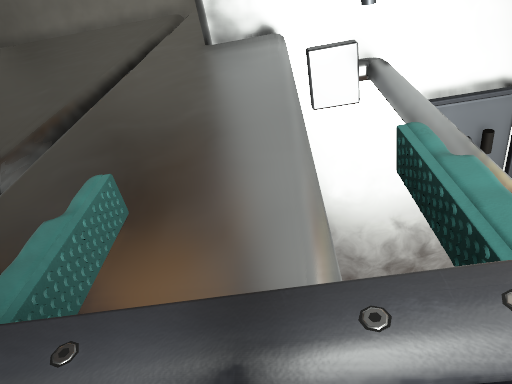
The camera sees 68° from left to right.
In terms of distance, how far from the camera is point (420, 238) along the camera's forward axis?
2.693 ft

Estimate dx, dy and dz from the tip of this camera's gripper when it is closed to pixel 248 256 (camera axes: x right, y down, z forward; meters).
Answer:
(-0.002, 0.038, 0.025)

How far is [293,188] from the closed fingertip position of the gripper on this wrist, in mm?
70

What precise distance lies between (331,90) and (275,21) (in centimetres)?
14.0

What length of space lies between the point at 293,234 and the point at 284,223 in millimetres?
10

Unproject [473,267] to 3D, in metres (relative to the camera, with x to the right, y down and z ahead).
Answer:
(0.035, 0.012, 0.062)

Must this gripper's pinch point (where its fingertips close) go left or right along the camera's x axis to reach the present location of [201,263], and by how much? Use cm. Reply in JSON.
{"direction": "left", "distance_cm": 2.4}

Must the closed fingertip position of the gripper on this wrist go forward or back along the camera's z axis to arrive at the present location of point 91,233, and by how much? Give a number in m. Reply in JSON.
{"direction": "back", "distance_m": 0.022}

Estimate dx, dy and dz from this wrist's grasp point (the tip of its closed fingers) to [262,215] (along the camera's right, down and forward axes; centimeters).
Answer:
(0.5, 2.0, 5.0)

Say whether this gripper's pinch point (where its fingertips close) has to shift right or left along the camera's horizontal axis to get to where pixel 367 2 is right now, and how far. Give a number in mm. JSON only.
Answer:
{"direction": "right", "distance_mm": 164}

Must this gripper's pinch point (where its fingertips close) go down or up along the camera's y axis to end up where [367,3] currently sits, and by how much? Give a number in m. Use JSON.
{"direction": "up", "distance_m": 0.267}

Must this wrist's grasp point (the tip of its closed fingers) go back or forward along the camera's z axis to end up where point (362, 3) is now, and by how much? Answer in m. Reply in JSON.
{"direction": "forward", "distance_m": 0.411}

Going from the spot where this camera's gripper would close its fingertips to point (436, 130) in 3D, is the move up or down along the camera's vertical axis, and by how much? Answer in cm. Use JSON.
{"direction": "up", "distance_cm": 5.3}

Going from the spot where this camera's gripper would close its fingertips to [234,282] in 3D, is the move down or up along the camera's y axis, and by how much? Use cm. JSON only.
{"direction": "down", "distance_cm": 4.7}

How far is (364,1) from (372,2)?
12mm

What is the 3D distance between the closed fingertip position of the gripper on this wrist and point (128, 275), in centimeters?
8.1

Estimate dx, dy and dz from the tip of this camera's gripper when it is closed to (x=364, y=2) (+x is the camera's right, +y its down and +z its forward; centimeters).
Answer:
(16.0, -26.9, 40.7)

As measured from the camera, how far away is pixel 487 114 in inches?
25.32

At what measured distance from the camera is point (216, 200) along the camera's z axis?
0.222m

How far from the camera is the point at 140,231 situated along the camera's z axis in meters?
0.210
